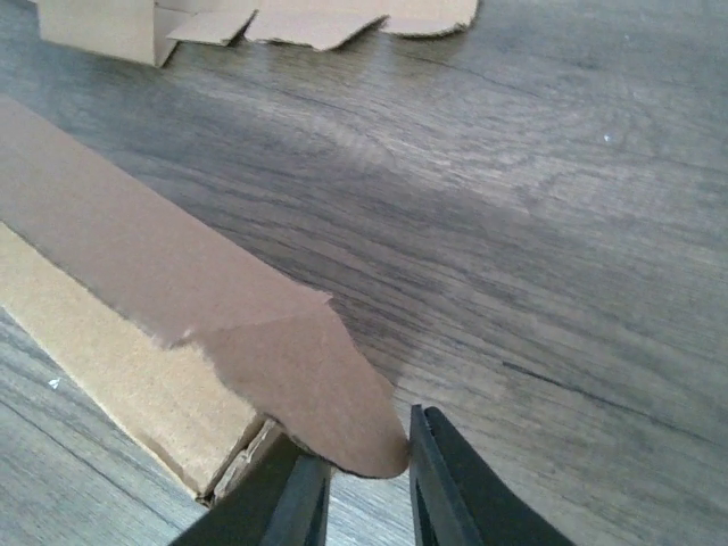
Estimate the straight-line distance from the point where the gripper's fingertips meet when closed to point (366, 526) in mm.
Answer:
107

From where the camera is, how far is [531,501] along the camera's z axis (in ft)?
0.550

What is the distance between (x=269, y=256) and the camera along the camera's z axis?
22.8cm

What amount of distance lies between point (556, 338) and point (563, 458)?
0.047 metres

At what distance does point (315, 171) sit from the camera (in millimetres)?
239

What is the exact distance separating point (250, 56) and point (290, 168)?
0.307 feet

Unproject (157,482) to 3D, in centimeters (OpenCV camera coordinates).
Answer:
(-9.5, 9.7, 20.3)

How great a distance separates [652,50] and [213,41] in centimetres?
24.4

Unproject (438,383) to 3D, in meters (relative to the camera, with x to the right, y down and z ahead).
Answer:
(0.033, 0.047, 0.189)

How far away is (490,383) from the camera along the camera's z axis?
0.184m

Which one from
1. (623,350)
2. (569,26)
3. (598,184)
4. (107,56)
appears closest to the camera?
(623,350)

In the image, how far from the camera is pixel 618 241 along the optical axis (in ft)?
0.627

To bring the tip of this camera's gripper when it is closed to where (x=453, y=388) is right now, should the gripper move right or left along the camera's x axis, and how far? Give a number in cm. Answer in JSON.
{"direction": "right", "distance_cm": 3.7}

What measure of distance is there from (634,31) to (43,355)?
13.99 inches

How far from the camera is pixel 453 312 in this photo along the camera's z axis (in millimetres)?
198

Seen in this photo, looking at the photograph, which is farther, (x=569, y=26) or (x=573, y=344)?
(x=569, y=26)

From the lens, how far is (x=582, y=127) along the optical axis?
0.695ft

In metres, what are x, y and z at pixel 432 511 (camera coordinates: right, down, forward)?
(0.011, 0.038, 0.070)

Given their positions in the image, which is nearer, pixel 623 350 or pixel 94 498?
pixel 623 350

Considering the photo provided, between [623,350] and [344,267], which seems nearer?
[623,350]

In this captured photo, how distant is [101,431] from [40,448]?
0.036 metres

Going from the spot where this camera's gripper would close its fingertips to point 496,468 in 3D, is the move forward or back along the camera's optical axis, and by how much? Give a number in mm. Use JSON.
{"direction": "forward", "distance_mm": 79}

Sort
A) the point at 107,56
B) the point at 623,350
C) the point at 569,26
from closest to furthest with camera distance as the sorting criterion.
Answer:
the point at 623,350, the point at 569,26, the point at 107,56

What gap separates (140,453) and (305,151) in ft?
0.571

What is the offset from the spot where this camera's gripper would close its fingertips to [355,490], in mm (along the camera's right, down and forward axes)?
(-4, 56, 88)

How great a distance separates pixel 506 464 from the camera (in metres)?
0.173

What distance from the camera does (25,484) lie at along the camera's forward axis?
21.8cm
